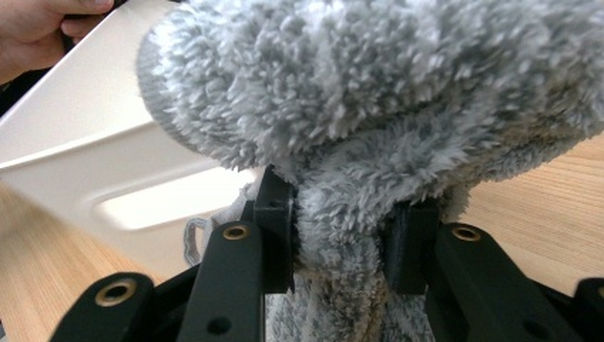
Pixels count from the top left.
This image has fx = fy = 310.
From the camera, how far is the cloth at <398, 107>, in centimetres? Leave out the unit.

6.2

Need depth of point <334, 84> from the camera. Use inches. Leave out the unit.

2.3

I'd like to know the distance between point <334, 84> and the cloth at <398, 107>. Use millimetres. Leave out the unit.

14

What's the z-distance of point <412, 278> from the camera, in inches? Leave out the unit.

3.1

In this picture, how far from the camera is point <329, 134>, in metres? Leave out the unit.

0.065

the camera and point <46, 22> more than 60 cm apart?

No

